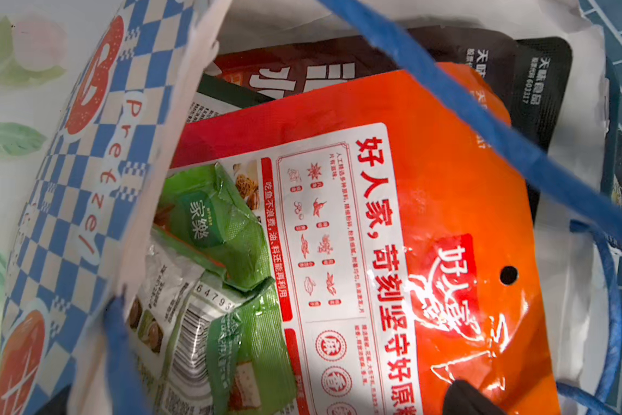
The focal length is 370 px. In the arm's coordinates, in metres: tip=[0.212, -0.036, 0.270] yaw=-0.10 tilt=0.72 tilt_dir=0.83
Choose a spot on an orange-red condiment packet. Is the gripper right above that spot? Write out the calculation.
Orange-red condiment packet: pixel (404, 227)
Spot straight below the gripper: (131, 261)
Offset right in the image ≈ 0.076 m
Offset up in the image ≈ 0.035 m
Image right, in the arm's axes = (cos(yaw), sin(yaw)) = (cos(-0.10), sin(-0.10)) = (0.995, -0.100)
Image up, in the arm's axes = (-sin(yaw), cos(yaw)) = (0.100, 0.995)
Move = offset right × image right + offset up × image up = 0.076 × (0.995, -0.100) + 0.035 × (0.100, 0.995) = (0.079, 0.027) m
New position = tip + move = (0.212, -0.036) + (0.079, 0.027) = (0.291, -0.009) m
Length of the move = √(0.079² + 0.027²) = 0.083 m
Lined up (within 0.02 m)? 0.083 ≥ 0.02, so no
